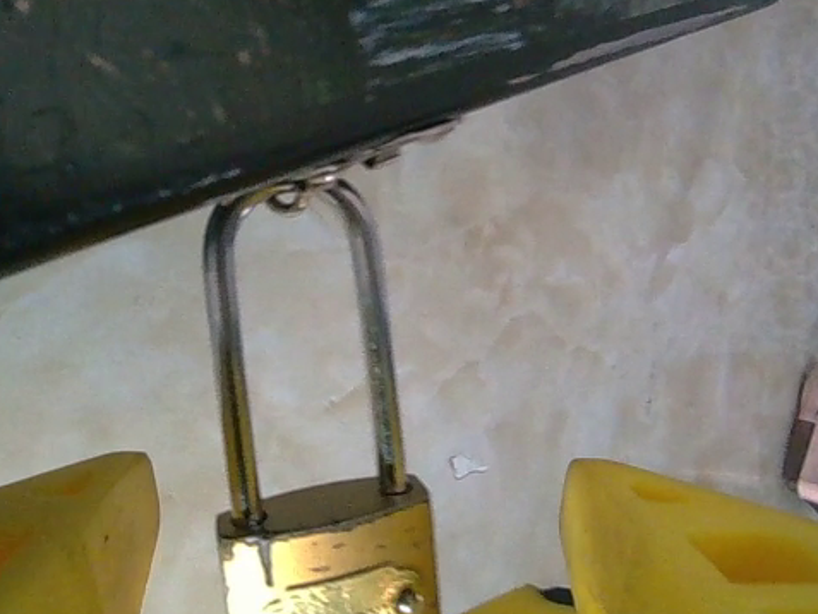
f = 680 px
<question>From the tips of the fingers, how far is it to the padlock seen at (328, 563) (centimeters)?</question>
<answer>1.4cm</answer>
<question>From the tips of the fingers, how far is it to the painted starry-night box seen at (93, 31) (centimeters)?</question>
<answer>7.1cm</answer>
